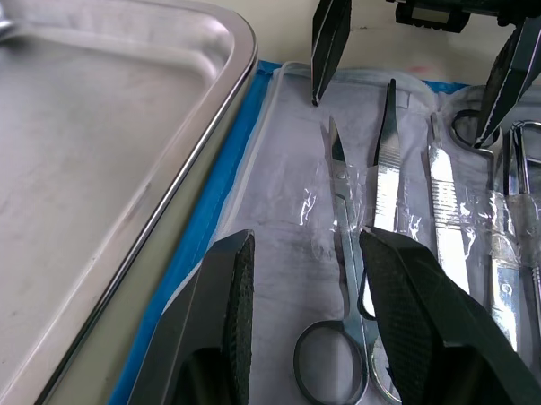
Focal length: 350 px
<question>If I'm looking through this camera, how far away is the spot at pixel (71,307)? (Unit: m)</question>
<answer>About 0.105 metres.</answer>
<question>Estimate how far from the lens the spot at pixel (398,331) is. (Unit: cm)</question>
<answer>About 7.4 centimetres.</answer>
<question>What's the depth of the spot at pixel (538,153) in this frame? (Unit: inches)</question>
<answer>About 5.9 inches.</answer>
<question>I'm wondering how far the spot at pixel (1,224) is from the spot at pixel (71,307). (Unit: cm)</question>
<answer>About 9.0 centimetres.</answer>
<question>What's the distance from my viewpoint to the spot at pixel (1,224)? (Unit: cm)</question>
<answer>About 16.3 centimetres.</answer>
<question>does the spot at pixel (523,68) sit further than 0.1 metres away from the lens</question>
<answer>Yes.</answer>
